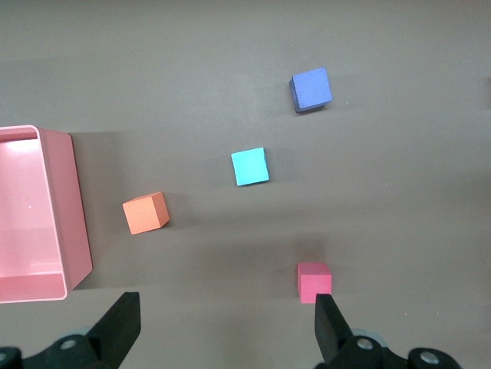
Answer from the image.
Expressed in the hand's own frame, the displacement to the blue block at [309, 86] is 12 cm right, 21 cm up and 37 cm forward.
